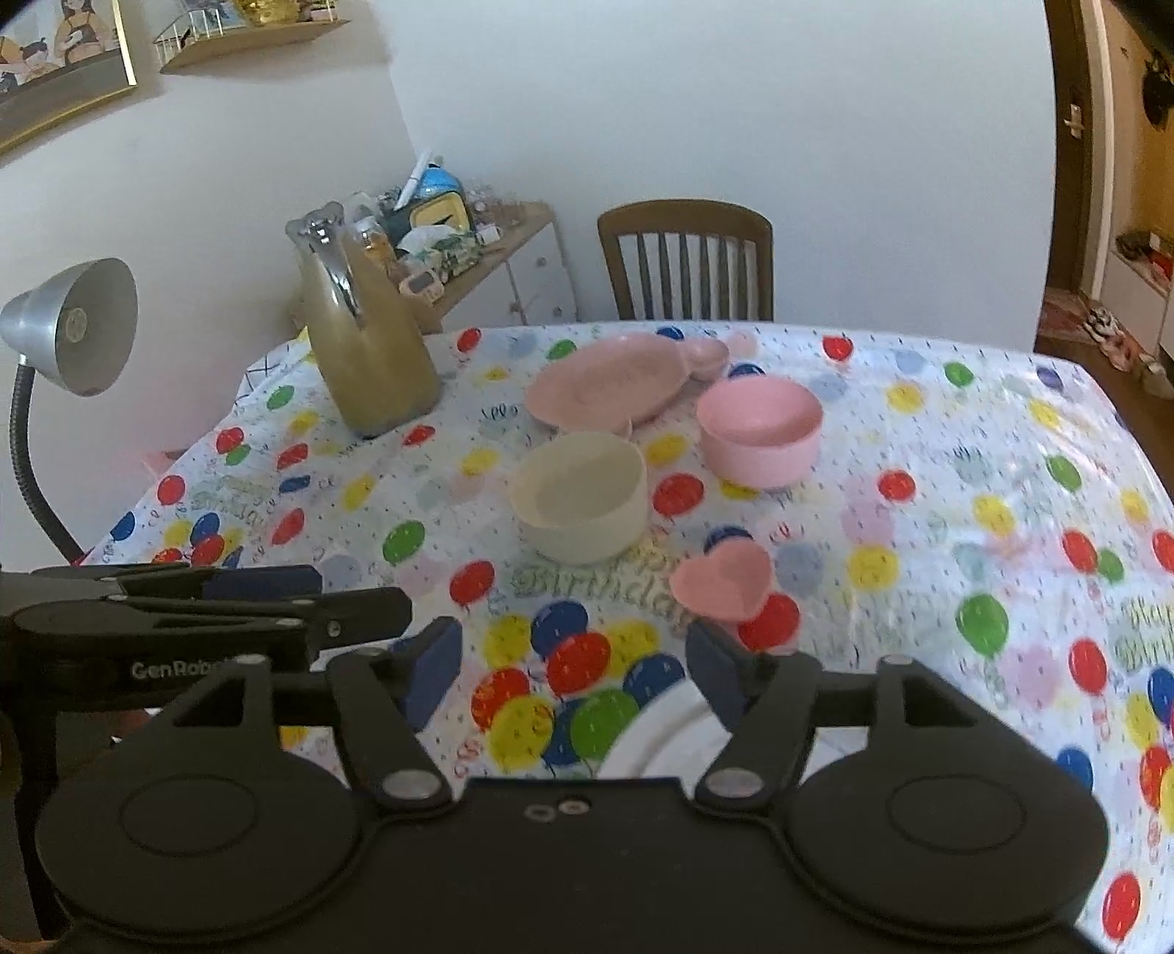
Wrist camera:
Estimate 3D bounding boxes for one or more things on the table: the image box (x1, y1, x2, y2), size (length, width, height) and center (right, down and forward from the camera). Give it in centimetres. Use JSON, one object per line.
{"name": "pink heart-shaped bowl", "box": [669, 538, 773, 623], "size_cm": [7.5, 5.6, 1.5], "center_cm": [10.0, 8.0, 38.9]}
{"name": "cream bowl", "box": [508, 432, 649, 565], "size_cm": [11.2, 11.1, 5.5], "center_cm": [-0.5, 2.0, 45.6]}

